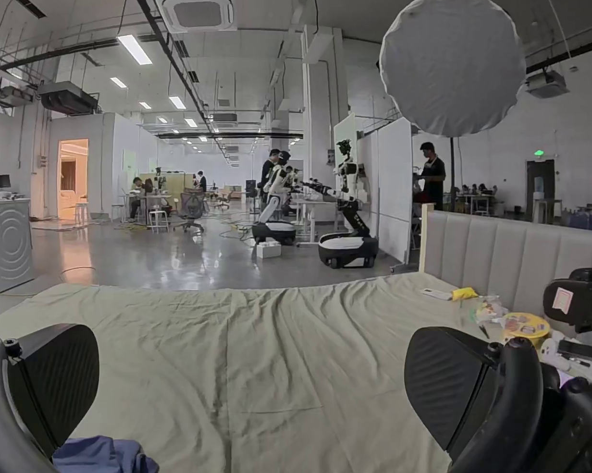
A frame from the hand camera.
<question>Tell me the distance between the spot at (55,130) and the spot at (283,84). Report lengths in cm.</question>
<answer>Straight line: 689.4 centimeters.</answer>
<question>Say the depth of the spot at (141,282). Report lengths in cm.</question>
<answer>255.0 centimeters.</answer>
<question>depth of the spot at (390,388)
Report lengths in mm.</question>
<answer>The spot at (390,388) sits about 611 millimeters away.</answer>
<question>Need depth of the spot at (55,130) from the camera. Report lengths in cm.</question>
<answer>Depth: 516.2 centimeters.</answer>
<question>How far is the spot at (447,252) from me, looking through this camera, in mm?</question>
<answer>Maybe 1286 millimeters.</answer>
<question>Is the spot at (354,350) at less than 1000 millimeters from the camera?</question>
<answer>Yes.</answer>
